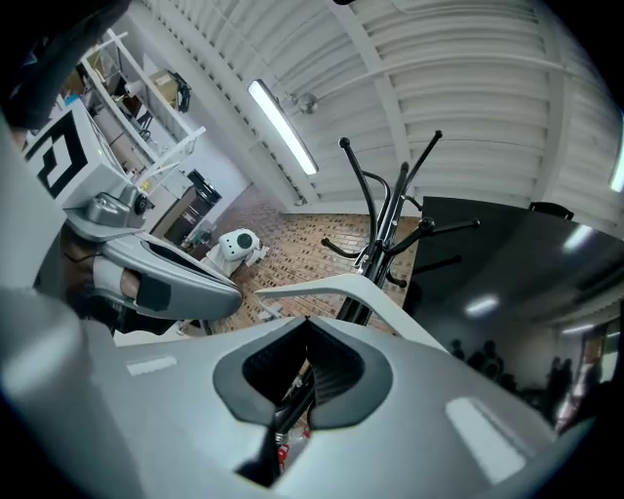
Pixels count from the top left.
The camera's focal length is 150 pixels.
> From the camera, how far is the point at (279, 130)? (Unit: cm)
123 cm.
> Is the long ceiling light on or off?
It is on
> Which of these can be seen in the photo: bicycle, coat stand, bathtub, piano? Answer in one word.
Stand
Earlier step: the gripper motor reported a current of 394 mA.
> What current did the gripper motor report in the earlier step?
394 mA
> Checking: how far is the rack @ (385, 220) from my camera right now? (Unit: cm)
29 cm.
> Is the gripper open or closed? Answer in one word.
Open
> Who's closer to the camera, the point at (359, 190) or the point at (294, 174)?
The point at (359, 190).
